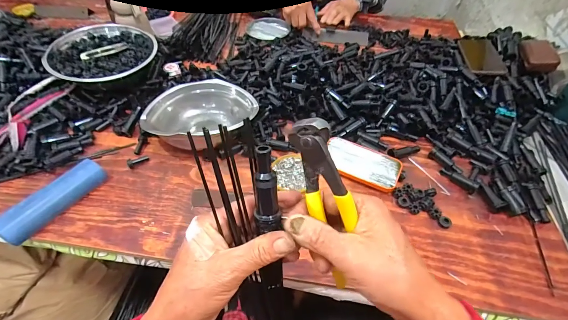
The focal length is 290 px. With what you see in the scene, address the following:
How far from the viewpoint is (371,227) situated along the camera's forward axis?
0.222 meters

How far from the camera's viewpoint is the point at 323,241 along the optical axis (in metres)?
0.225

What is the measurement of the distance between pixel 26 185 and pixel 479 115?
917mm

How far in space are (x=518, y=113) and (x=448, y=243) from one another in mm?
390

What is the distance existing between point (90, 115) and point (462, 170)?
0.764 metres

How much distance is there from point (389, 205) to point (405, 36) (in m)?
0.616

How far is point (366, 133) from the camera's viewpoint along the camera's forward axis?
59.0 cm

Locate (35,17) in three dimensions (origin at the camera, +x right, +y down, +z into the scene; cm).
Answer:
(-81.6, -46.7, 95.5)

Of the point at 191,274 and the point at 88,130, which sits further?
the point at 88,130

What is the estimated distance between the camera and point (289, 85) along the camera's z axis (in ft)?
2.135

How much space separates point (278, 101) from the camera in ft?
2.071

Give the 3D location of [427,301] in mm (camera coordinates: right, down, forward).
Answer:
(100, 98, 201)

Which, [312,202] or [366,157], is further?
[366,157]

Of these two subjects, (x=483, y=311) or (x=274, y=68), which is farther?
(x=274, y=68)

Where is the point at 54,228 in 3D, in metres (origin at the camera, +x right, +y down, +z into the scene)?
(-0.374, 0.111, 0.473)

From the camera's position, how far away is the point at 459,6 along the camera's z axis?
1.519 metres

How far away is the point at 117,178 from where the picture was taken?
53.8 centimetres

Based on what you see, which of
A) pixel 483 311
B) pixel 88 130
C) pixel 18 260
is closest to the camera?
pixel 483 311

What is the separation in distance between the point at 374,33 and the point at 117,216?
0.840 metres

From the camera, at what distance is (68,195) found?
0.494 m

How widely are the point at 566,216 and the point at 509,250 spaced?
148 millimetres

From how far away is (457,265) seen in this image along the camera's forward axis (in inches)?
17.34

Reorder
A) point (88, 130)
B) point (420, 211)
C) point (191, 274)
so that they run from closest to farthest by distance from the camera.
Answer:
point (191, 274)
point (420, 211)
point (88, 130)
